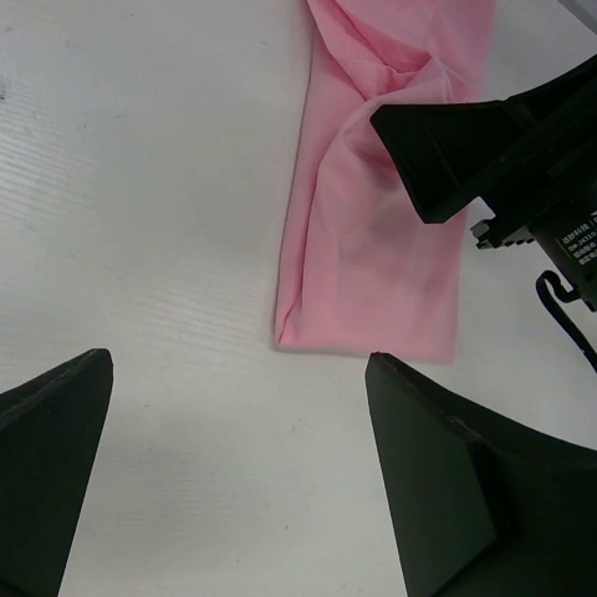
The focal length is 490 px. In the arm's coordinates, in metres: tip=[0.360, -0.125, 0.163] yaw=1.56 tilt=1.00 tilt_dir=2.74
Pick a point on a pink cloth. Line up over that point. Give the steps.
Pink cloth: at (368, 274)
Spot straight below the gripper: (114, 337)
Gap right in the picture ≈ 0.162 m
Gap up in the picture ≈ 0.041 m
Picture right, in the arm's axes = (cos(yaw), sin(yaw)) = (cos(1.56), sin(1.56)) = (0.011, 1.000)
Picture up, in the arm's axes = (-sin(yaw), cos(yaw)) = (-1.000, 0.011)
Move = gap right · picture right + gap up · picture up = 0.162 · (0.011, 1.000) + 0.041 · (-1.000, 0.011) = (-0.039, 0.162) m
Goal = tip + move = (0.360, -0.125) + (-0.039, 0.162) = (0.321, 0.037) m
Length of the move = √((-0.039)² + 0.162²) = 0.167 m
Lined up before moving (within 0.02 m)? 0.167 ≥ 0.02, so no
